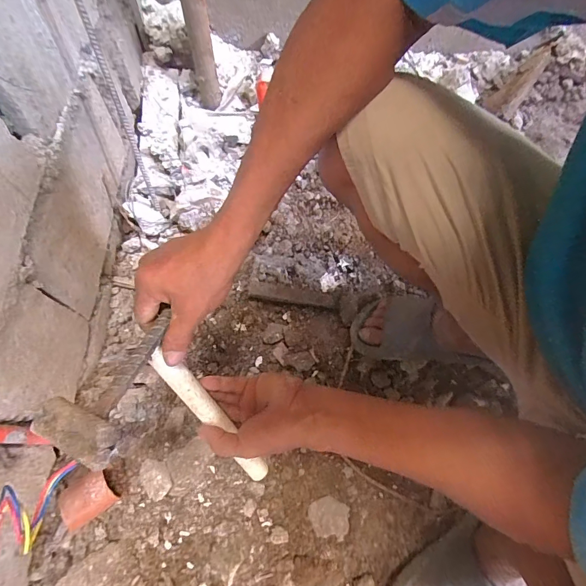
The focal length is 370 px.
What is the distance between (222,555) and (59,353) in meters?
0.382

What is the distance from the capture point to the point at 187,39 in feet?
2.722

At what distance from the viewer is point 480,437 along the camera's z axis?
0.319 metres

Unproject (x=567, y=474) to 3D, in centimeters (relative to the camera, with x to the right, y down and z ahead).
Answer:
(21.5, 14.2, 28.8)

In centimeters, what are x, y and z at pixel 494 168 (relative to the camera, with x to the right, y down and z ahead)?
(17.9, -11.0, 32.5)

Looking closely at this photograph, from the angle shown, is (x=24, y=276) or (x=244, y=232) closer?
(x=244, y=232)

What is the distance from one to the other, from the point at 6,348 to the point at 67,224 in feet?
0.735

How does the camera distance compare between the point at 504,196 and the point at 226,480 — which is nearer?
the point at 504,196

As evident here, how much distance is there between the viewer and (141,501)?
21.83 inches

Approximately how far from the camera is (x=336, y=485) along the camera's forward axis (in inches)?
23.52

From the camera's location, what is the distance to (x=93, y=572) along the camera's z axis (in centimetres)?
49.8

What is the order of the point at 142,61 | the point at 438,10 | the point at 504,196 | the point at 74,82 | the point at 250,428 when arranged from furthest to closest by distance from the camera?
the point at 142,61 → the point at 74,82 → the point at 250,428 → the point at 504,196 → the point at 438,10

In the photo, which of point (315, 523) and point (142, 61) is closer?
point (315, 523)

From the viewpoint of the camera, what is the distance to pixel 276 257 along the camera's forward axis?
753mm

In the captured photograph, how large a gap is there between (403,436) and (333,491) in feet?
1.042

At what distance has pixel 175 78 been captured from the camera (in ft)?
2.989

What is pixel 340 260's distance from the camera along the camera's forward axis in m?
0.750

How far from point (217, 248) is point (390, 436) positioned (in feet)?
0.769

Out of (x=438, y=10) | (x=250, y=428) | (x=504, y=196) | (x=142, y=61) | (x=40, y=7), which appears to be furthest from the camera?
(x=142, y=61)

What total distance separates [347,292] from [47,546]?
0.614 m

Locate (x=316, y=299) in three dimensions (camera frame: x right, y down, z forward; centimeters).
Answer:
(4.5, 1.2, 71.3)

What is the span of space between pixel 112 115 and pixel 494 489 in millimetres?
885

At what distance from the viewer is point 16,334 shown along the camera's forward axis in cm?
47.3
